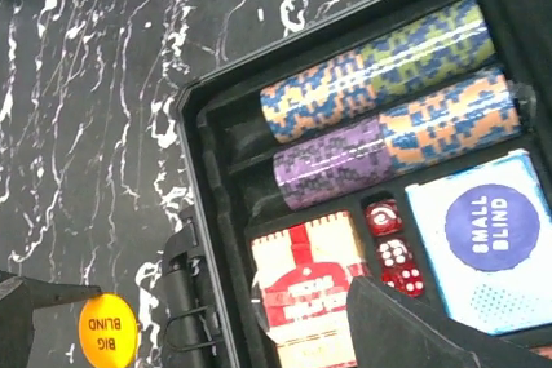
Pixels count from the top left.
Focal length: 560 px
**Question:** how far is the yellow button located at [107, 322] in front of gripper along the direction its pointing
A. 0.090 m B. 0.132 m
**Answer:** A

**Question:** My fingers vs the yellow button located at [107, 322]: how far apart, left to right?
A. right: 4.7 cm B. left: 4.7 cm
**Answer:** B

